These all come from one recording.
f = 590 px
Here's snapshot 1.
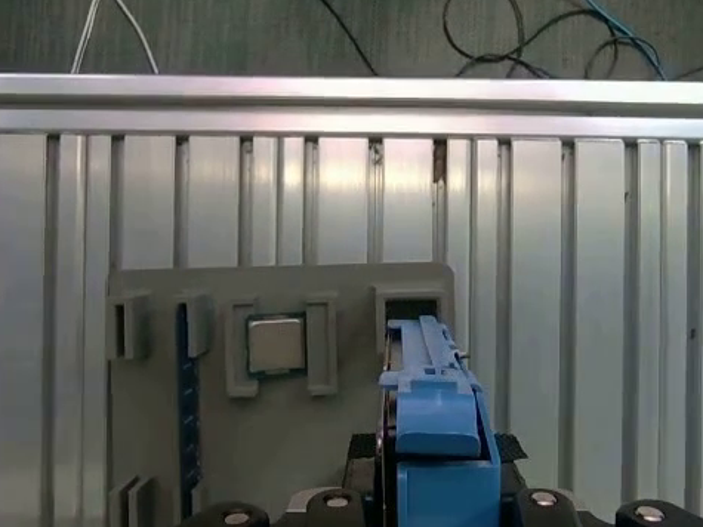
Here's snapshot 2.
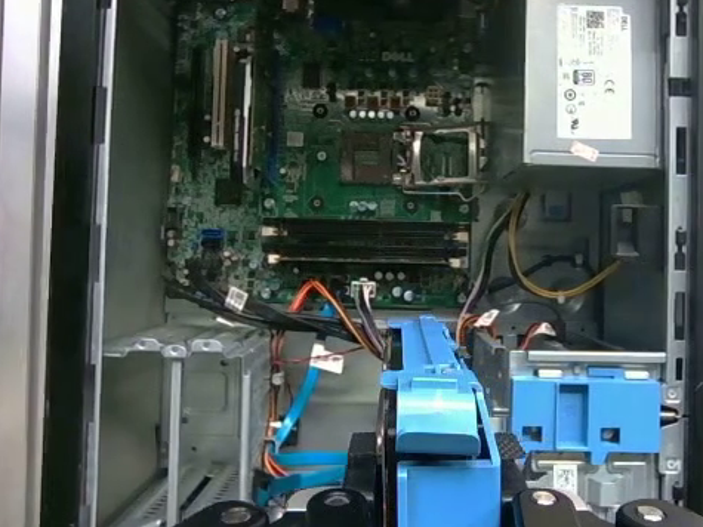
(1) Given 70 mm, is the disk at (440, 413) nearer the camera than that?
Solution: No.
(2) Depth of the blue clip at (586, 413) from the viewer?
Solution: 314 mm or so.
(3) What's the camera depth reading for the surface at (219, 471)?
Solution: About 470 mm.
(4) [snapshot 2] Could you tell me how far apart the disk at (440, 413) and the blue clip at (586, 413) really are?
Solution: Around 218 mm, point to point.
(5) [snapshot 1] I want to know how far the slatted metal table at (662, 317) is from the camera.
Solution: Looks like 357 mm.
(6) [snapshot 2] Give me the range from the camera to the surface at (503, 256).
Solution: Close to 468 mm.
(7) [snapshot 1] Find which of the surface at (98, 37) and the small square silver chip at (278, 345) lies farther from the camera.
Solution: the surface at (98, 37)
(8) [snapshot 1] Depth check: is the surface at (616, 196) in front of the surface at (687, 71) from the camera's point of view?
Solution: Yes.
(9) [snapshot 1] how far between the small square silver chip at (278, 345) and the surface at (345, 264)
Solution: 62 mm
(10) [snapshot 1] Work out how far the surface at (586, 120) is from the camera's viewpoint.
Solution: Roughly 353 mm.
